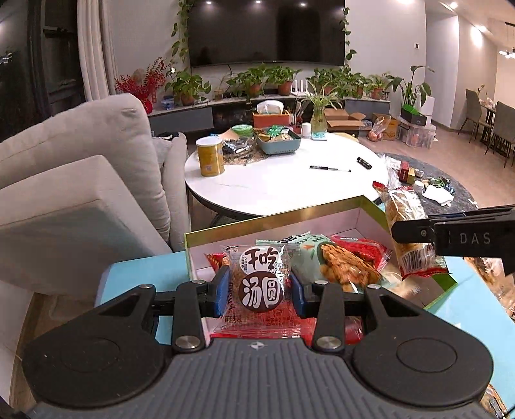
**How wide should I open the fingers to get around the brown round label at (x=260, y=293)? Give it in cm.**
2.5 cm

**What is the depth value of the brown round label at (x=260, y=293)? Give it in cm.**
Somewhere near 13.0 cm.

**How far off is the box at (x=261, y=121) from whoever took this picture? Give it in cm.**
It's 105.7 cm away.

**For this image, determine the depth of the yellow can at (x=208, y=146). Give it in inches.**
Around 28.6 in.

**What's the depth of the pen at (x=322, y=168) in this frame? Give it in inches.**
Its depth is about 31.5 in.

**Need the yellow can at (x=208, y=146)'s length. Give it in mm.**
That's around 133 mm.

